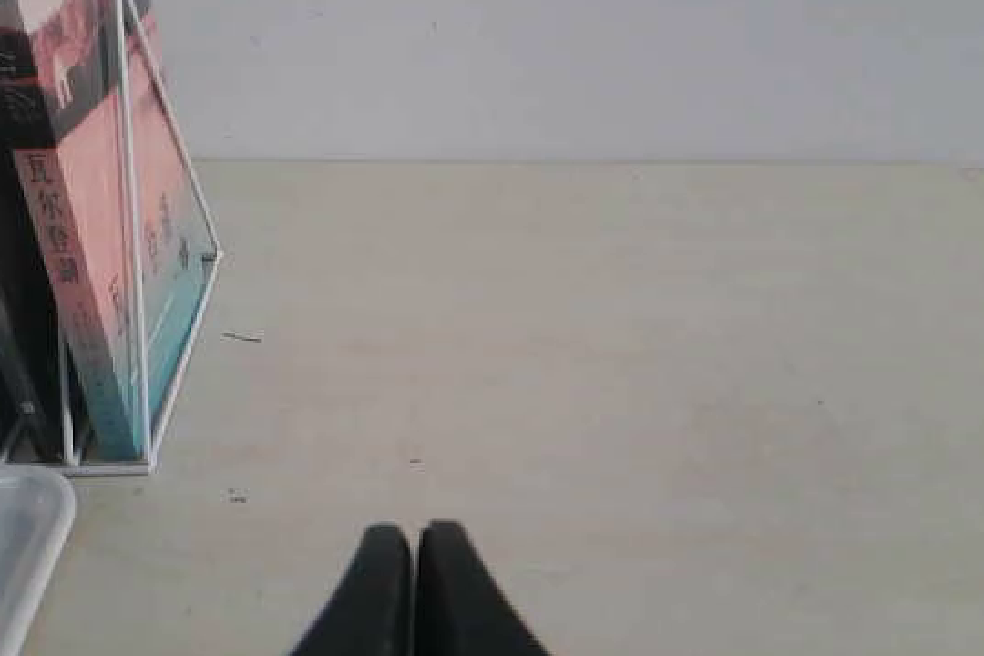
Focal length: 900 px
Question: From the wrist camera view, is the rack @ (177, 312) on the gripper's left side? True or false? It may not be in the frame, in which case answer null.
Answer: True.

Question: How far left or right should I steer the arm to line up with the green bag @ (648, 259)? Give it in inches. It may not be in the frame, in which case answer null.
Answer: null

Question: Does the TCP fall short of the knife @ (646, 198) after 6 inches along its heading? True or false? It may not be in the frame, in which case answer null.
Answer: null

